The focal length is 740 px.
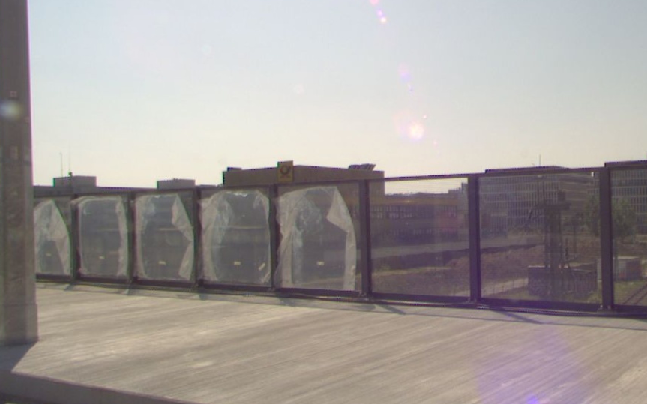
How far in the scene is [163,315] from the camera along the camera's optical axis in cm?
1086

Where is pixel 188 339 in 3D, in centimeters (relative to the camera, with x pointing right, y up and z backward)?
(-147, -151, -875)

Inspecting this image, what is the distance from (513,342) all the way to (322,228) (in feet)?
17.9

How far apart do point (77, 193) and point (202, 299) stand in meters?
5.86

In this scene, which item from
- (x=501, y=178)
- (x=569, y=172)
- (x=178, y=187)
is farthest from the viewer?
(x=178, y=187)

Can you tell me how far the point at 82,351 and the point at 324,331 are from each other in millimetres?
2581

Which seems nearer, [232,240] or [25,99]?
[25,99]

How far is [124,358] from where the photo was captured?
312 inches

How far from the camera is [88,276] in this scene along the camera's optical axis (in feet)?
55.1

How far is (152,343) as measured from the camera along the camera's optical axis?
8641 mm

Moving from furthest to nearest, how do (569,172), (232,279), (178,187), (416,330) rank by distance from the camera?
(178,187) → (232,279) → (569,172) → (416,330)

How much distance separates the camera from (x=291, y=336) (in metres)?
8.48

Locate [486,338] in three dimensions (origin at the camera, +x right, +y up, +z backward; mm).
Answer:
(1770, -1421, -7768)

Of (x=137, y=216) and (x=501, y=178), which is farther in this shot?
(x=137, y=216)

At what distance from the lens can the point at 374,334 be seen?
8.34m

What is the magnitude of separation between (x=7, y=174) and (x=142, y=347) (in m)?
2.53

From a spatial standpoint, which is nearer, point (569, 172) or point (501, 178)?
point (569, 172)

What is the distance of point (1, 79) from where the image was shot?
9337mm

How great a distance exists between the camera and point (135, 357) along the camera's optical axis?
26.0ft

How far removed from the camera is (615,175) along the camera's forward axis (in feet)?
29.6

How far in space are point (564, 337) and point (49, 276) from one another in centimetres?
1342

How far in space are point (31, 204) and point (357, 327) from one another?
405 cm

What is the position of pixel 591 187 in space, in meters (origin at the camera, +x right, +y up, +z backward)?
(3.47, 0.19, -9.10)
